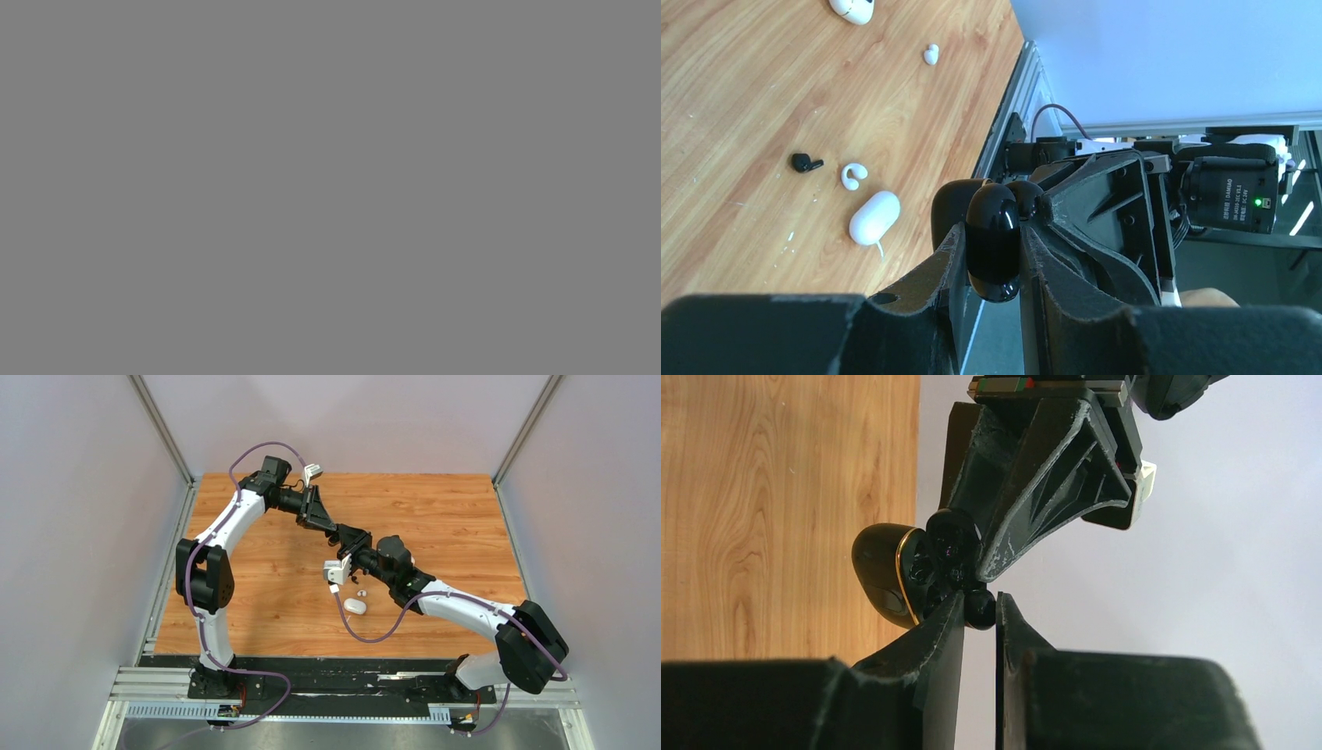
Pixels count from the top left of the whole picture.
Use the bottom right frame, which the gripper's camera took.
required lateral move for the open black charging case at pixel (887, 571): Left.
depth reading for the small black earbud at pixel (979, 607): 5.4 in.
lateral correction for the small black earbud at pixel (979, 607): Right: 0.1 in.
